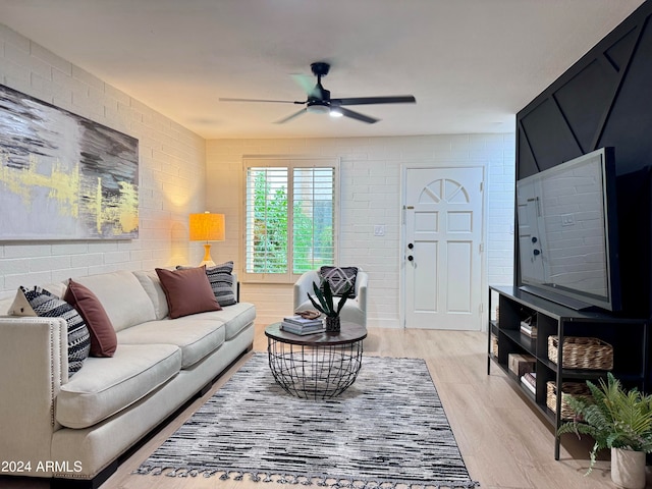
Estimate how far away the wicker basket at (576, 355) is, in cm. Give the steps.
Endpoints: (547, 351), (614, 354)
Physical span: about 36.3 cm
Span in the image = sqrt((614 - 547)^2 + (354 - 351)^2) = 67 px
Focal length: about 420 px
Distance from the camera = focal length * physical span / span in the image = 420 * 36.3 / 67 = 227.6 cm
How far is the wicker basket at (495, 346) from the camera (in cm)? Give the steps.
Endpoints: (494, 334), (494, 356)
Physical span: about 19.0 cm
Span in the image = 356 - 334 = 22 px
Distance from the camera = focal length * physical span / span in the image = 420 * 19.0 / 22 = 362.7 cm
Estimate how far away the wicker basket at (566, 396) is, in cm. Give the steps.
Endpoints: (546, 394), (589, 394)
Physical span: about 25.3 cm
Span in the image = 589 - 546 = 43 px
Distance from the camera = focal length * physical span / span in the image = 420 * 25.3 / 43 = 247.1 cm
